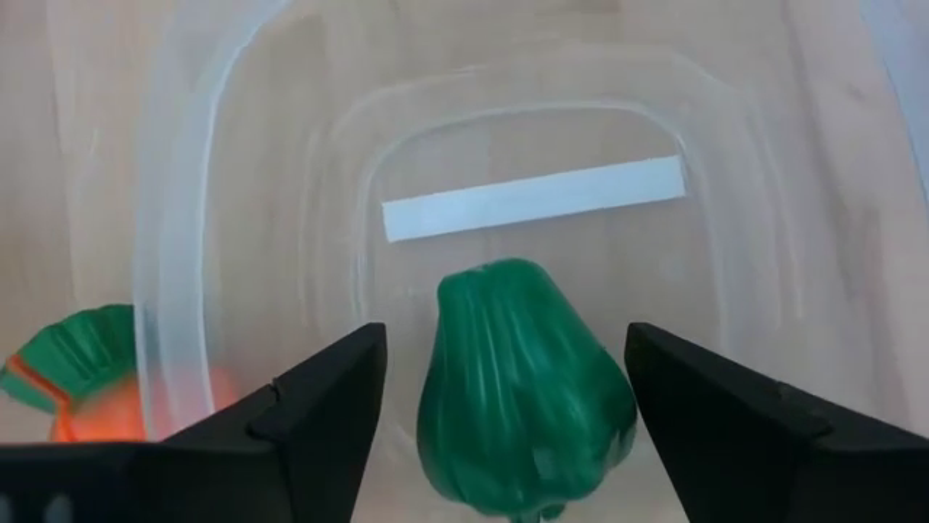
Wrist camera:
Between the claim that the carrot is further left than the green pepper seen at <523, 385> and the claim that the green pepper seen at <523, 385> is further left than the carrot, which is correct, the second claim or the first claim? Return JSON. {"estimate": "the first claim"}
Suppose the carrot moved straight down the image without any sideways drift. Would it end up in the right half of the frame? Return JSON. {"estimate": "no"}
